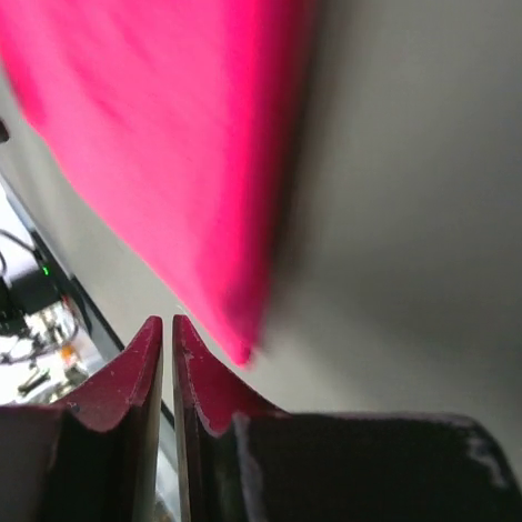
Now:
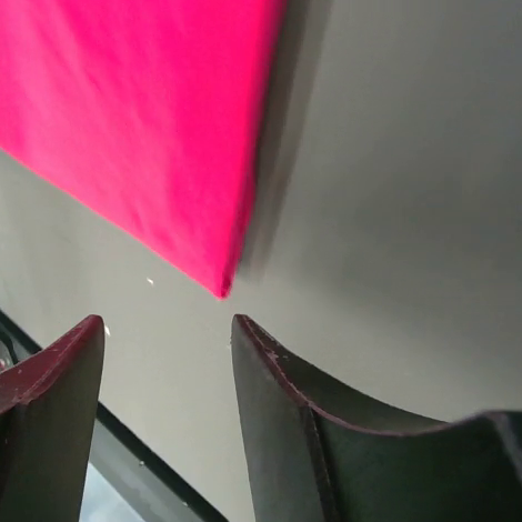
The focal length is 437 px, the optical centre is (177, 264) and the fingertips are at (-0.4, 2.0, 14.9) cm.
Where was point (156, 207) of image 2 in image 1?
[179, 267]
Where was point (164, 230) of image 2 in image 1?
[188, 289]
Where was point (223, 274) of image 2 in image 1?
[243, 345]
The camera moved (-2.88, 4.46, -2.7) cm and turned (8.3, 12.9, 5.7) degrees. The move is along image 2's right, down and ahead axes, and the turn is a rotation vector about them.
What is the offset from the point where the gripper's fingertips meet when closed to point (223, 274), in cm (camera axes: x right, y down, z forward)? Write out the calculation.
In image 1: (243, 345)
Lens distortion: small
Corrected for the turn = (243, 345) rotated by (-8.3, -12.9, -5.7) degrees = (156, 409)
Disparity in y = 409 - 274 = 135 px
Pixels from centre = 409 - 264 = 145 px
Depth = (focal length * move down - pixels from centre * move ahead) / disparity = (437 * 4.46 - 145 * (-2.7)) / 135 = (1949.02 - (-391.5)) / 135 = 2340.52 / 135 = 17.3 cm
Right of the camera = (x - centre x) * depth / focal length = (223 - 177) * 17.3 / 437 = 1.8 cm
Down from the camera = (y - centre y) * depth / focal length = (274 - 264) * 17.3 / 437 = 0.4 cm
From the fingertips = (right, down, depth) - fingertips = (1.8, 0.4, 17.3) - (-0.4, 2.0, 14.9) = (2.2, -1.6, 2.4) cm
Would closing now pinch that exact spot? no
